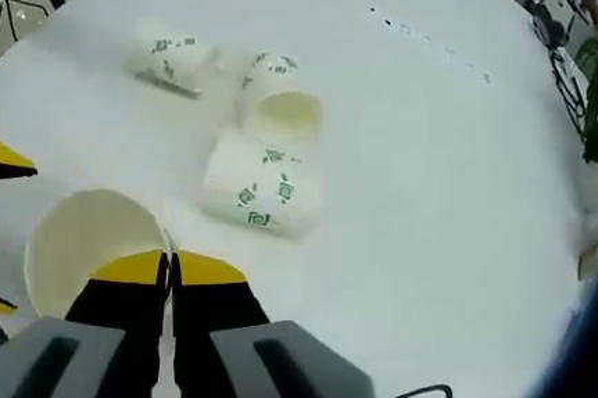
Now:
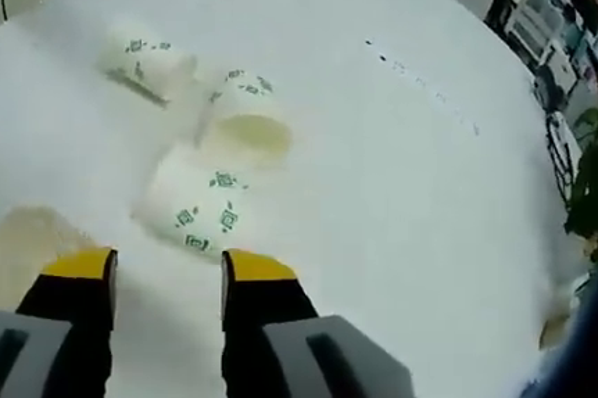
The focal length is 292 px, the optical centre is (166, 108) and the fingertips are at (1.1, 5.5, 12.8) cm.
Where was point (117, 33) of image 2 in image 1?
[139, 36]
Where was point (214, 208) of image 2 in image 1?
[271, 183]
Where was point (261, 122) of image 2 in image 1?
[295, 98]
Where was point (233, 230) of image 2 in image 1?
[291, 200]
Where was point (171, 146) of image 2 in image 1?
[216, 133]
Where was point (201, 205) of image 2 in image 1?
[259, 182]
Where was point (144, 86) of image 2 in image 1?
[174, 83]
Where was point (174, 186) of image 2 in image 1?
[230, 169]
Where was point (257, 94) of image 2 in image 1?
[286, 73]
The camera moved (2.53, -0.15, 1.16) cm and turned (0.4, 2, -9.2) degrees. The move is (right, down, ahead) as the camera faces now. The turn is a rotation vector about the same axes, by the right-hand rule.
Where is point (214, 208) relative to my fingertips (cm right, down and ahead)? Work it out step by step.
Match in image 1: (271, 183)
Lens distortion: too large to triangulate
Depth by eye ≈ 17.4 cm
Right of the camera ≈ 3.0 cm
Down from the camera ≈ 6.3 cm
Offset = (right, down, depth) − fingertips = (3.0, 6.3, 17.4) − (1.1, 5.5, 12.8) = (1.9, 0.8, 4.6) cm
Between the fingers? no
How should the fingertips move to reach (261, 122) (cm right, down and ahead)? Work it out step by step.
Match in image 1: (295, 98)
Lens distortion: too large to triangulate
Depth by eye ≈ 21.0 cm
Right of the camera ≈ 7.1 cm
Down from the camera ≈ 1.1 cm
Offset = (right, down, depth) − fingertips = (7.1, 1.1, 21.0) − (1.1, 5.5, 12.8) = (6.0, -4.4, 8.2) cm
Between the fingers? no
